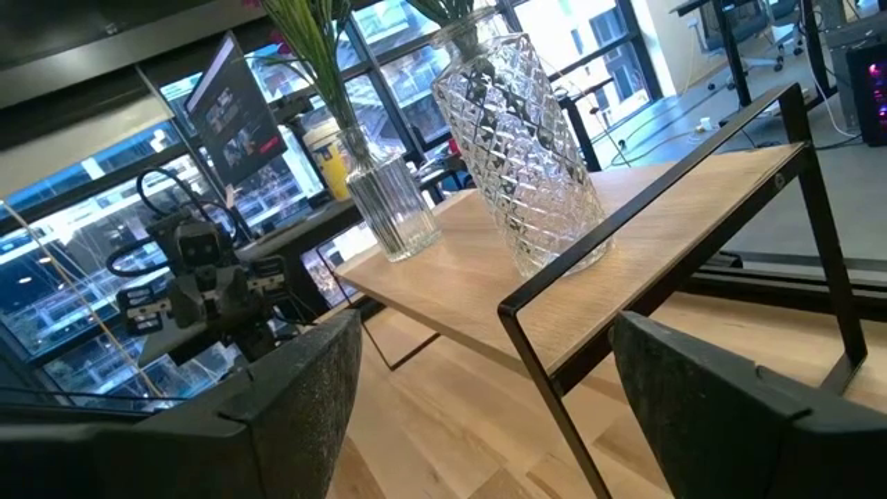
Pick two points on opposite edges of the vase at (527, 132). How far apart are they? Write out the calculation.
Physical span ~ 5.6 cm
Edges: (465, 161), (562, 116)
Span in pixels = sqrt((562 - 465)**2 + (161 - 116)**2) = 107 px
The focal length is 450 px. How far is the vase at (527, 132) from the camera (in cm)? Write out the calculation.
Distance from the camera = focal length * physical span / span in pixels = 450 * 5.6 / 107 = 23.6 cm
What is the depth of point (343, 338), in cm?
9.0
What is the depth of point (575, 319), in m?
0.194
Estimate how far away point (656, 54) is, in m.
3.585
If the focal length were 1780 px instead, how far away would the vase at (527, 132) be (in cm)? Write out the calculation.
Distance from the camera = focal length * physical span / span in pixels = 1780 * 5.6 / 107 = 93.2 cm
